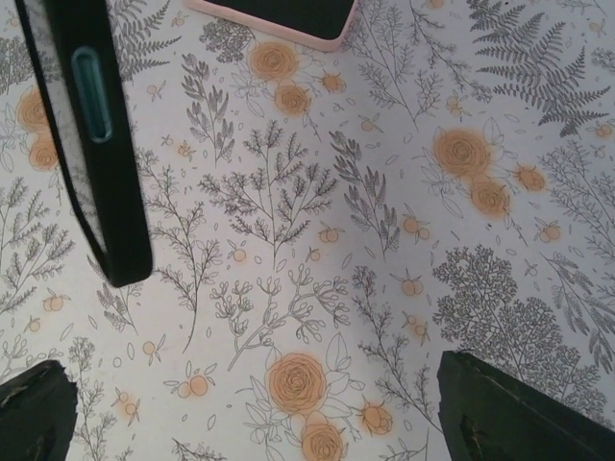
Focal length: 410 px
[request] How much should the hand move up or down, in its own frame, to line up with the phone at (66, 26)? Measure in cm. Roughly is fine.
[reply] In the gripper's frame, the vertical correction needed to align with the phone at (66, 26) is 7 cm up.
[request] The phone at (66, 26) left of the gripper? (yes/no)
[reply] yes
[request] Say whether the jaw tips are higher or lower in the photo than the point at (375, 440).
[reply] In the photo, the jaw tips appear higher than the point at (375, 440).
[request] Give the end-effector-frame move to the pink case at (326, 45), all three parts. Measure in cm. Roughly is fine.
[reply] It's 5 cm right, 7 cm up and 32 cm forward.
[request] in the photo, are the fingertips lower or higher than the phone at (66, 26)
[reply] The fingertips are lower in the photo.
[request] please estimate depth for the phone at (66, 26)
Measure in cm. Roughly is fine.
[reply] Maybe 8 cm.
